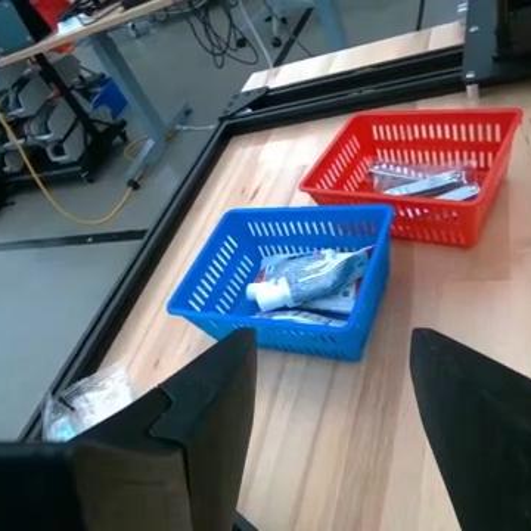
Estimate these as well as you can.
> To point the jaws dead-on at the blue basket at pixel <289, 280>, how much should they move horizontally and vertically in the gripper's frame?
The gripper should go 1.4 cm to the left and 7.8 cm down.
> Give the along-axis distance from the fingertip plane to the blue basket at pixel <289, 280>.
Around 24.7 cm to go.
